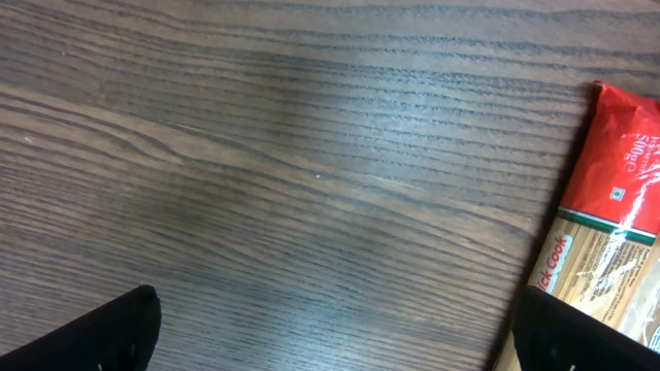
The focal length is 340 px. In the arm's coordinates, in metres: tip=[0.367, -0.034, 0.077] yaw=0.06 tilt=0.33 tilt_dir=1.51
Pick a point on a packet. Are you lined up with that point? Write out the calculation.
Packet: at (596, 262)
Where the gripper would land: (323, 228)
Error right in the picture ≈ 0.137 m
Error up in the picture ≈ -0.012 m
Picture right, in the arm's axes = (cos(yaw), sin(yaw)) = (cos(0.06), sin(0.06)) = (0.998, 0.060)
Picture up, in the arm's axes = (-sin(yaw), cos(yaw)) = (-0.060, 0.998)
Move = error right × picture right + error up × picture up = 0.137 × (0.998, 0.060) + (-0.012) × (-0.060, 0.998) = (0.137, -0.004) m
Goal = tip + move = (0.367, -0.034) + (0.137, -0.004) = (0.504, -0.038) m
Distance to move = √(0.137² + (-0.004)²) = 0.137 m
Lined up (within 0.02 m)? 0.137 ≥ 0.02, so no
